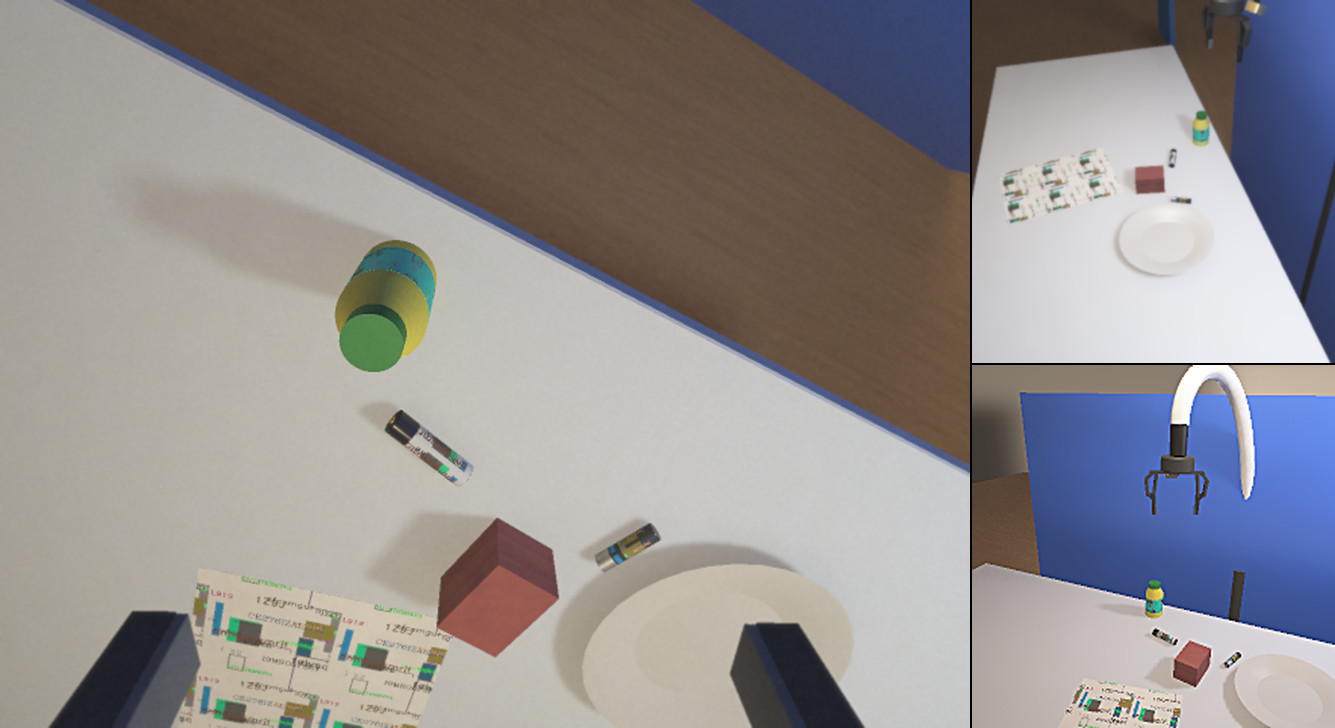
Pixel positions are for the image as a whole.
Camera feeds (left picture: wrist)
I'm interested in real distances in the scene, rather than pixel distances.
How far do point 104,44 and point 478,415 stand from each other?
29.5 cm

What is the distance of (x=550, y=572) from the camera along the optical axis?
1.447 ft

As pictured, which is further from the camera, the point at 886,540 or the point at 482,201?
the point at 482,201

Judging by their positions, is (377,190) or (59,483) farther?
(59,483)

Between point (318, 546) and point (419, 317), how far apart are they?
248 millimetres

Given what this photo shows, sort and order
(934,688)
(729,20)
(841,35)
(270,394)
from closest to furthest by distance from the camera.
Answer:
(270,394)
(934,688)
(841,35)
(729,20)

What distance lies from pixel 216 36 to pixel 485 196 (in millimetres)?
455

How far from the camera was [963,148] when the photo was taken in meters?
0.82

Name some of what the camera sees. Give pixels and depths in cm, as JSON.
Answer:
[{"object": "block", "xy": [497, 588], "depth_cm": 41.9}, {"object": "plate", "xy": [695, 642], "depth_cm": 50.6}, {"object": "battery", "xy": [428, 448], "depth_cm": 40.5}, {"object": "bottle", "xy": [386, 305], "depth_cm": 29.1}]

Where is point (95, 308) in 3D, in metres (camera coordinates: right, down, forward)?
(-0.243, -0.035, 0.380)

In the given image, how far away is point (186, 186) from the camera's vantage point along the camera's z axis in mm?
347

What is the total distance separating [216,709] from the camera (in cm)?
55.1

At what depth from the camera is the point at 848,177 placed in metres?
0.98

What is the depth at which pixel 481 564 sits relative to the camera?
0.43 metres

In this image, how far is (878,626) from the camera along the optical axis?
503mm

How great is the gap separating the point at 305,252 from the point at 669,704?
19.05 inches

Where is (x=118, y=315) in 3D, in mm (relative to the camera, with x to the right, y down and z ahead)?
(-230, -30, 382)

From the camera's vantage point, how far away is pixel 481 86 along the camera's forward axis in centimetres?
92.0
